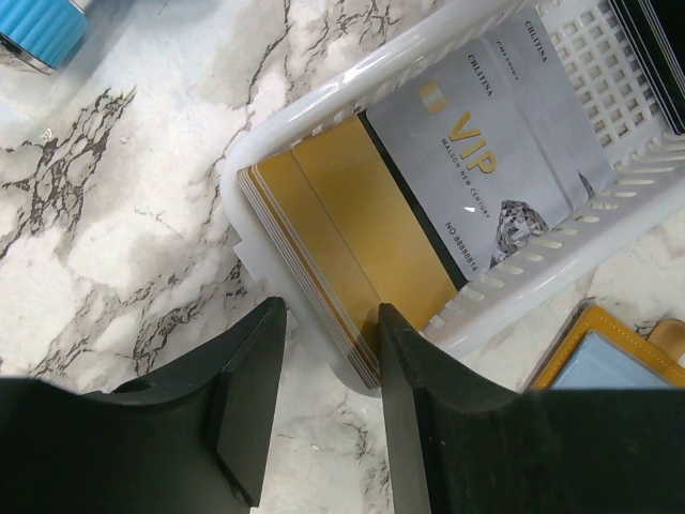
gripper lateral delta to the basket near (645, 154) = Right 0.15 m.
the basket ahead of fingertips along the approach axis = 0.08 m.
